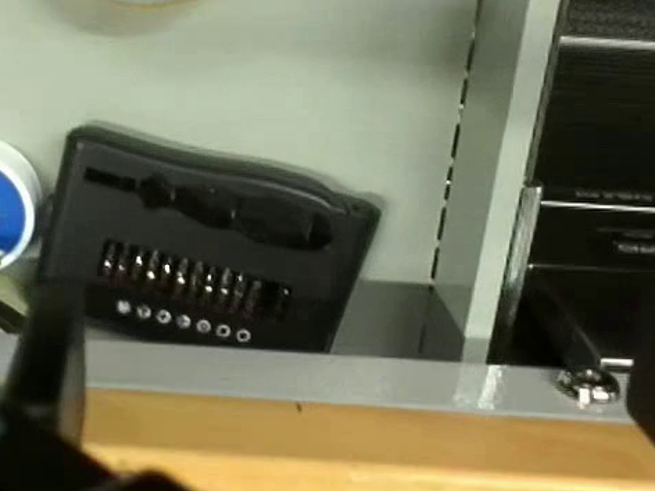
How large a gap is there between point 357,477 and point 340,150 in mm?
175

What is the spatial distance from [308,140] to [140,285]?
96 mm

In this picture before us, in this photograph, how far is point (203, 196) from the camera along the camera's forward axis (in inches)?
16.81

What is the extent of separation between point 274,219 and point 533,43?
12.3cm

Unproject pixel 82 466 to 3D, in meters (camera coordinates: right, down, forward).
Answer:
(-0.026, 0.023, 0.104)

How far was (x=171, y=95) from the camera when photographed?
1.418 feet

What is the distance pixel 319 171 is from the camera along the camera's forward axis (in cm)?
45.2

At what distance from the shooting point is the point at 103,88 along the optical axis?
42.8cm

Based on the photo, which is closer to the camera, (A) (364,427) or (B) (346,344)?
(A) (364,427)

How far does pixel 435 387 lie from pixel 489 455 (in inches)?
1.74

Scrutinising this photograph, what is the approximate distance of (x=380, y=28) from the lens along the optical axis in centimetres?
43.4

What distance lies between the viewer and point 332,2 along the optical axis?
0.428 m

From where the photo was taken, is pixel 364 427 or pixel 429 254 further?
pixel 429 254

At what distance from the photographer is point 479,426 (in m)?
0.351

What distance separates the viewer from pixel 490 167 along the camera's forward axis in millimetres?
424

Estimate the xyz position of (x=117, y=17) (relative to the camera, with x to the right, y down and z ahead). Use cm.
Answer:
(-8.8, -9.5, 41.9)
